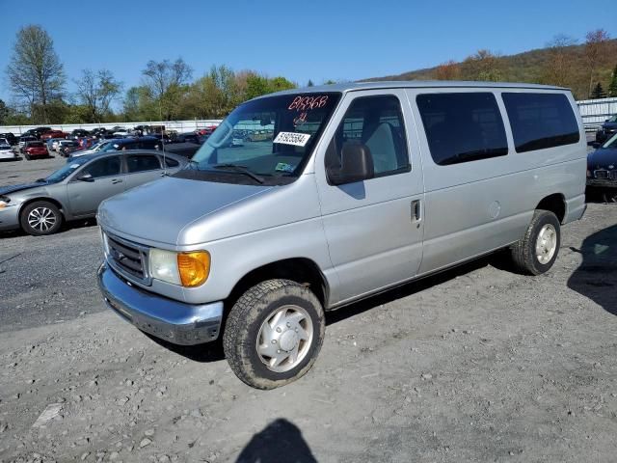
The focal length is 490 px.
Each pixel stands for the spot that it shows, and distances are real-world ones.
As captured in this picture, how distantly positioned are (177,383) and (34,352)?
157 centimetres

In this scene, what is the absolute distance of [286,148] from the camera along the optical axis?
377cm

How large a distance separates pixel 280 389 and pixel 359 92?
2.35m

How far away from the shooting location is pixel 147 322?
3.33 m

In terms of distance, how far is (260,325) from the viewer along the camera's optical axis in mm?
3389

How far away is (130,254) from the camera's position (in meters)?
3.55

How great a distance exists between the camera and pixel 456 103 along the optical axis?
15.1 ft

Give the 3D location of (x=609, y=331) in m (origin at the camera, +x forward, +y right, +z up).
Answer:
(4.26, 2.61, -0.86)

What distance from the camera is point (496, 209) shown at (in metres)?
4.88

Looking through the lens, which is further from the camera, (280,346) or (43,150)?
(43,150)

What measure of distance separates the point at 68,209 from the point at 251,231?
8010 mm

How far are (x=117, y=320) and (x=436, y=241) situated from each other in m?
3.20

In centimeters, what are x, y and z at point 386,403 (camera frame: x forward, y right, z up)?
(335, 53, -117)

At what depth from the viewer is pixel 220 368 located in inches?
155

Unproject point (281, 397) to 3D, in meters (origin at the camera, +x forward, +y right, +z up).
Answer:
(3.48, -0.19, -1.18)

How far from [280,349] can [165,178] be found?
1841mm

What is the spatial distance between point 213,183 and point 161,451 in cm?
187

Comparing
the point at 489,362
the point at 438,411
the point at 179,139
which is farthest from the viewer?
the point at 179,139

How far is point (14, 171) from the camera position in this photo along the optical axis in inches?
1074

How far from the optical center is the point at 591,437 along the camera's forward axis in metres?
2.91

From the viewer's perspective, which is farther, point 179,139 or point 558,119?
point 179,139

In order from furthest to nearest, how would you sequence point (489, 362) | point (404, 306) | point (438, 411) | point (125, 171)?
point (125, 171) → point (404, 306) → point (489, 362) → point (438, 411)

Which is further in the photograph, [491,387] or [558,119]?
[558,119]
